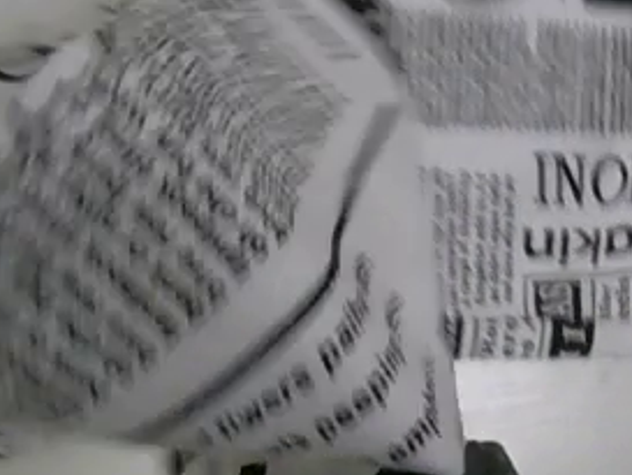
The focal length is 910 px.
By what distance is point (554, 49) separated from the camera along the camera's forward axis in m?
0.306

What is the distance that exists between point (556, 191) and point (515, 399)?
8.3 cm

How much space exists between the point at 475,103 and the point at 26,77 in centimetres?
13.5

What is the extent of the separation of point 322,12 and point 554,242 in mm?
117

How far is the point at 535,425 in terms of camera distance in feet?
1.133

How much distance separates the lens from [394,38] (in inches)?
11.59

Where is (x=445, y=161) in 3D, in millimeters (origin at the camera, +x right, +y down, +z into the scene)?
(44, -25, 307)

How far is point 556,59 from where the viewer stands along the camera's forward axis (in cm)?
30.7

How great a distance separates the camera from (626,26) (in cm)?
30.9

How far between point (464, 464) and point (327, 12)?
7.04 inches

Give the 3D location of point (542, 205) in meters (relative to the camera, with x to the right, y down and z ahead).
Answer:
(0.080, -0.012, 0.318)

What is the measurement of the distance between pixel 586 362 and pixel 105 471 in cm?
18.1

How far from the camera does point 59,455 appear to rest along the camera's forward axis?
308mm

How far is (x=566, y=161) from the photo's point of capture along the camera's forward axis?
1.037 feet

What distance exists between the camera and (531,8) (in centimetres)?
30.1

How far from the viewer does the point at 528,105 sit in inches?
12.18

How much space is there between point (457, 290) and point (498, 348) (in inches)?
1.19

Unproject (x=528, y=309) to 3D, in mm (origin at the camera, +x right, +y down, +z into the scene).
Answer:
(78, 26, 328)
